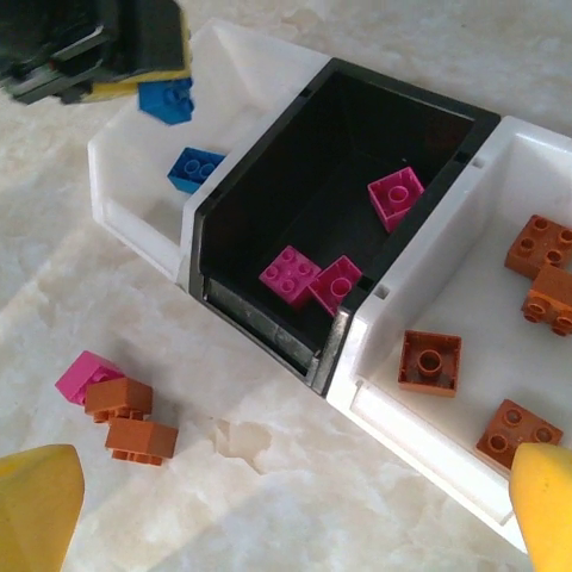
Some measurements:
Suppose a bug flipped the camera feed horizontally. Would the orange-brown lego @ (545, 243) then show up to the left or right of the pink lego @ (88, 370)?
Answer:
left
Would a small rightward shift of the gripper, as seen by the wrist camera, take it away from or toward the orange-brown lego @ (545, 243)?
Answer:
toward
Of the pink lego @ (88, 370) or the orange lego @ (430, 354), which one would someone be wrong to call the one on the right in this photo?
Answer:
the pink lego
